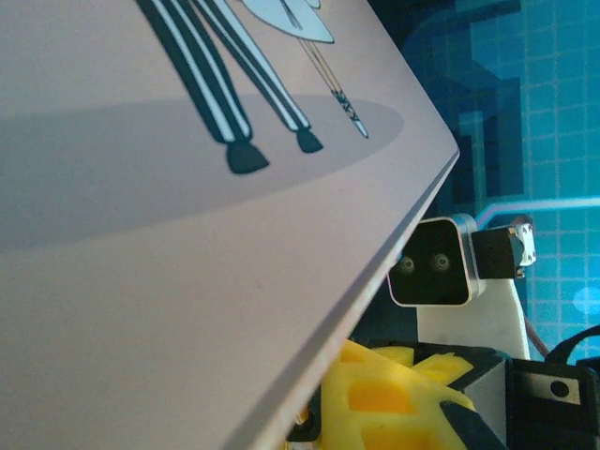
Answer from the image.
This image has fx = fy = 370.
which one closer to camera, pixel (x=471, y=110) or pixel (x=481, y=315)?
Answer:
pixel (x=481, y=315)
Checking: how far is pixel (x=472, y=322) from my camera right now, in meters? Just the number.
Answer:
0.176
What's the range from the camera to pixel (x=569, y=154), in meters? Just the number.
Answer:
0.528
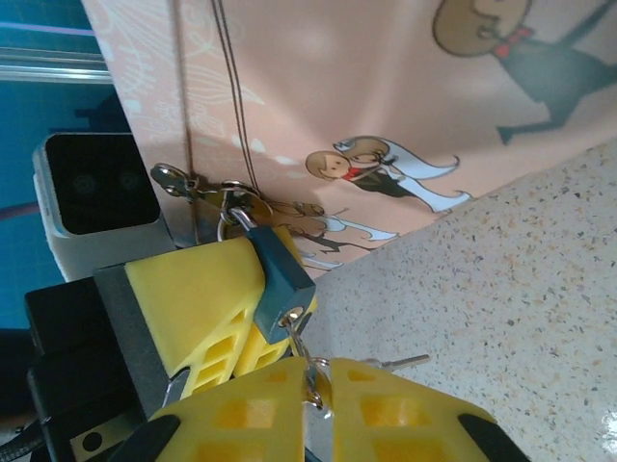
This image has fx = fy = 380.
which one closer to camera, pixel (x=74, y=201) or pixel (x=543, y=341)?
Answer:
pixel (x=74, y=201)
Checking: how far is pixel (x=89, y=276) from my camera right now, in meters? Just the number.
Answer:
0.157
What's the range from the camera to pixel (x=11, y=168), in meters? Just the number.
Answer:
0.661
